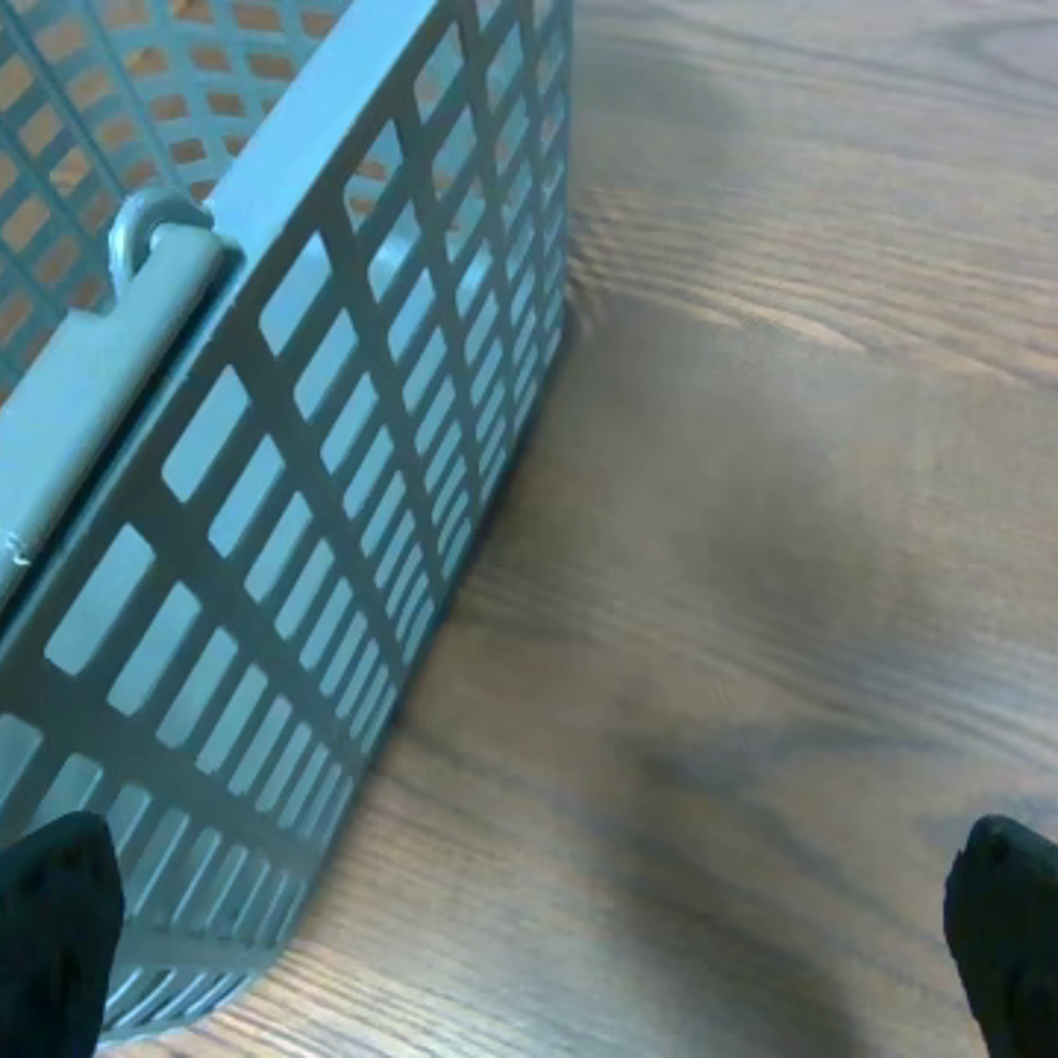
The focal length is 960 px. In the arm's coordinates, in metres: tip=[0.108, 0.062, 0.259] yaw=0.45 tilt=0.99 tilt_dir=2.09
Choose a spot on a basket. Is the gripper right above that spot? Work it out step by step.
Basket: pixel (27, 533)
Spot straight below the gripper: (604, 1027)
Offset right in the image ≈ -0.062 m
Offset up in the image ≈ 0.040 m
Image right, in the arm's axes = (cos(yaw), sin(yaw)) = (cos(0.45), sin(0.45)) = (0.900, 0.435)
Image up, in the arm's axes = (-sin(yaw), cos(yaw)) = (-0.435, 0.900)
Move = offset right × image right + offset up × image up = -0.062 × (0.900, 0.435) + 0.040 × (-0.435, 0.900) = (-0.073, 0.009) m
New position = tip + move = (0.108, 0.062) + (-0.073, 0.009) = (0.035, 0.071) m
Length of the move = √((-0.073)² + 0.009²) = 0.074 m
Lined up (within 0.02 m)? 0.074 ≥ 0.02, so no
